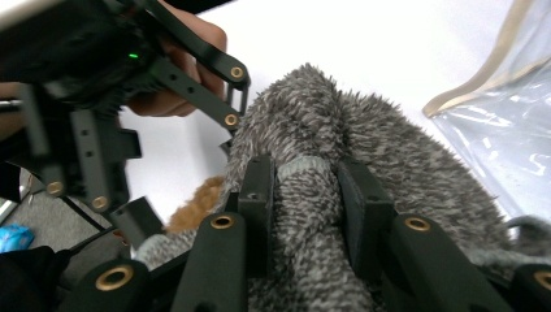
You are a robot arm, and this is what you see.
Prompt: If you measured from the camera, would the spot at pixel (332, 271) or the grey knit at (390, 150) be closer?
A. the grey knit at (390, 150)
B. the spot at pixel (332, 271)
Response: B

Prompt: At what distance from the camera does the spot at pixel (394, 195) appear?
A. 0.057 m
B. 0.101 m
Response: B

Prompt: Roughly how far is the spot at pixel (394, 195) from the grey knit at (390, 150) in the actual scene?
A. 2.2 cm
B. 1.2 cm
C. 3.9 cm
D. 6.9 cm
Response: A

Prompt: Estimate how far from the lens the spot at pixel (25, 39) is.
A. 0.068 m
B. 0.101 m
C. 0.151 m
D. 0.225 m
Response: B

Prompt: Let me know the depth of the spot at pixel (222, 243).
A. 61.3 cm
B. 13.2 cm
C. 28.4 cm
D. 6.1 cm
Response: D

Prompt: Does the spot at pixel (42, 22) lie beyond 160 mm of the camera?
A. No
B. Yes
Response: A

